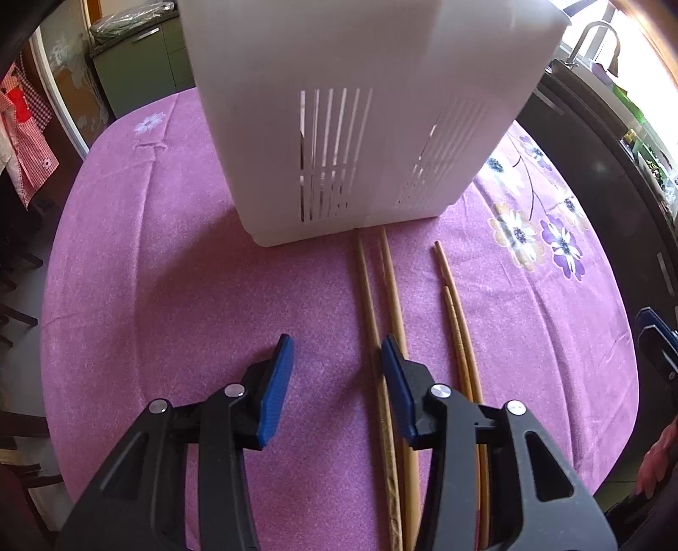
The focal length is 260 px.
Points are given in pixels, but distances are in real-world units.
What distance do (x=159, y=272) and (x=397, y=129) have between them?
15.1 cm

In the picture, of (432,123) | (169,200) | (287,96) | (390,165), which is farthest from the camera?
(169,200)

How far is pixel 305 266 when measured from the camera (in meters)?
0.145

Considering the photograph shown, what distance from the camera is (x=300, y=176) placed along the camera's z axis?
99 mm

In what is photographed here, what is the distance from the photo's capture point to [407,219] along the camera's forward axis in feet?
0.518

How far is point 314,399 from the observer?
0.385 feet

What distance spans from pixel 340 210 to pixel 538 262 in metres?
0.169

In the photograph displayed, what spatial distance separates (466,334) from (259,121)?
145 millimetres

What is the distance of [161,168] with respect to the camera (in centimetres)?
16.8

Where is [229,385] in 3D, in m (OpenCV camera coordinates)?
(-0.037, 0.037, 0.079)

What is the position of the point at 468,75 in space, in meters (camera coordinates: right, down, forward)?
(0.046, -0.071, 0.062)

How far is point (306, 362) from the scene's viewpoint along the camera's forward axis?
0.125 m

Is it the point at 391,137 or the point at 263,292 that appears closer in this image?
the point at 391,137

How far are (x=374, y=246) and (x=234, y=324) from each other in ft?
0.301

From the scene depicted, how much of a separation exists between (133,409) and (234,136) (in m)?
0.149

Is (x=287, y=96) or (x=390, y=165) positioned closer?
(x=287, y=96)

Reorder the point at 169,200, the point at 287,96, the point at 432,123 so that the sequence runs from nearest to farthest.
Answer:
the point at 287,96 → the point at 432,123 → the point at 169,200

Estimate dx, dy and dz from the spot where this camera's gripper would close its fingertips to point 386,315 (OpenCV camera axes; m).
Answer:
(0.027, -0.014, 0.008)

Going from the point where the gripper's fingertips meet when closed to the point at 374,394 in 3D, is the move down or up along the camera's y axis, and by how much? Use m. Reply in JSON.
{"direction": "down", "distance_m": 0.024}

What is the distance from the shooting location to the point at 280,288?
0.138m

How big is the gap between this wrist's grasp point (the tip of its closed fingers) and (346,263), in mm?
47

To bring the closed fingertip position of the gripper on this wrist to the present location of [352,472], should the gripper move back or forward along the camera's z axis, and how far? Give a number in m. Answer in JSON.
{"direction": "back", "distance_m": 0.027}

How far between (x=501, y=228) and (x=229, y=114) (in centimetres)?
19.8

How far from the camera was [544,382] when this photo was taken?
0.128m

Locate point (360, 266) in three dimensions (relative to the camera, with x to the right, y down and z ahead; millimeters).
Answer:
(14, -7, 147)

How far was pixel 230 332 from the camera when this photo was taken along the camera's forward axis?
12.6 cm

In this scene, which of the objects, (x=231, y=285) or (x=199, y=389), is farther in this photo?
(x=231, y=285)
